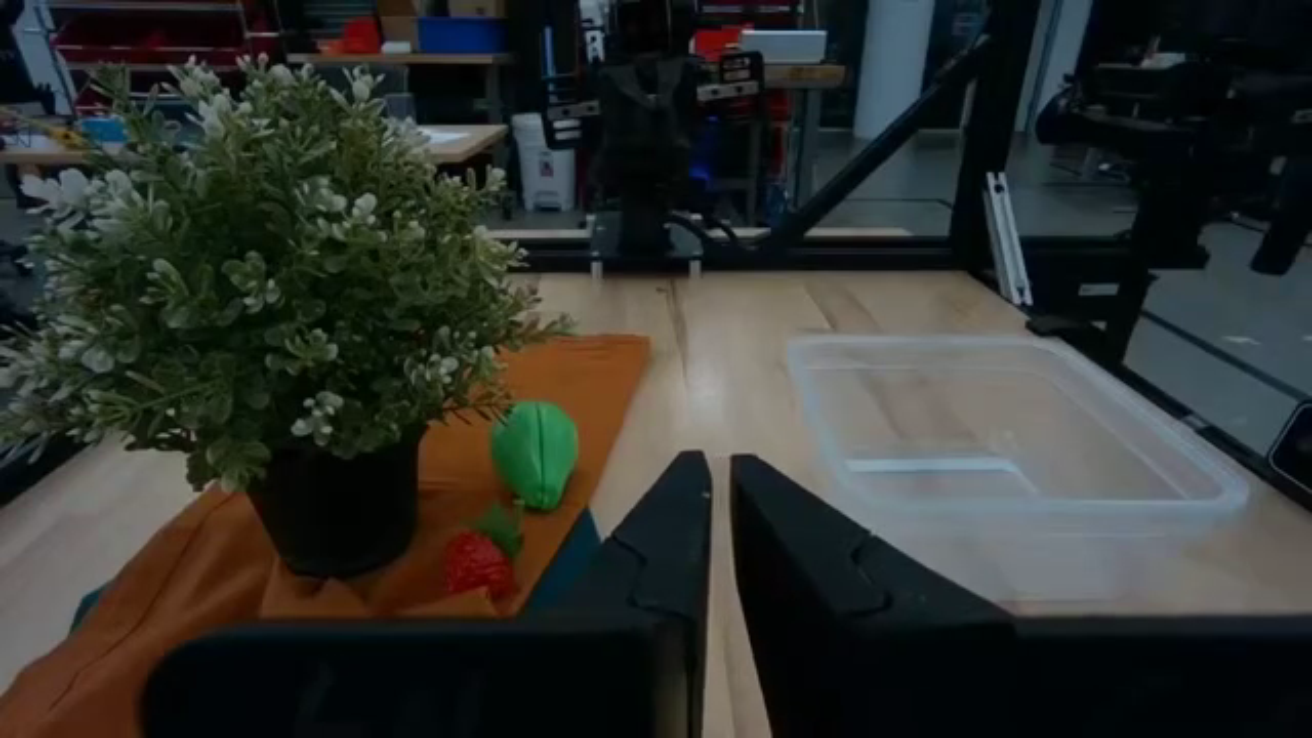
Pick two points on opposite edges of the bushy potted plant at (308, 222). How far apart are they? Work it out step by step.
Physical span ≈ 15.1 cm
Edge pixels: (189, 481), (376, 77)
Span in pixels = √((376 - 189)² + (481 - 77)²) = 445 px
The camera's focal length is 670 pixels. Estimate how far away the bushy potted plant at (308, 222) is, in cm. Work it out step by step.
Distance = focal length × physical span / span in pixels = 670 × 15.1 / 445 = 22.7 cm
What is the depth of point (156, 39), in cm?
357.0
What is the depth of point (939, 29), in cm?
429.8
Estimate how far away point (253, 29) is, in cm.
363.9
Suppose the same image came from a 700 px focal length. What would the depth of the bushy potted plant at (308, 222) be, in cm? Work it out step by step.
Distance = focal length × physical span / span in pixels = 700 × 15.1 / 445 = 23.8 cm
